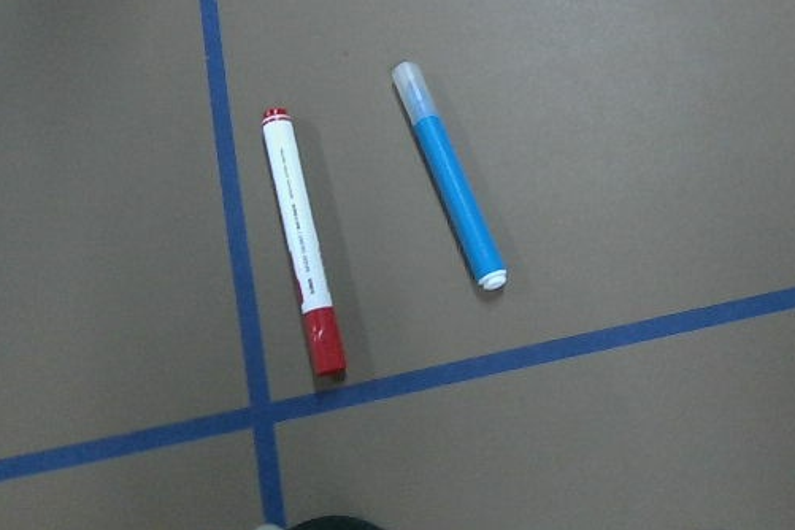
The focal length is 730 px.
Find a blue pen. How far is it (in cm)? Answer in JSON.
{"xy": [487, 268], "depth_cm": 36.2}
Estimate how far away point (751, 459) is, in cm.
34.4
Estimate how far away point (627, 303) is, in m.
0.369
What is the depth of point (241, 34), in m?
0.423
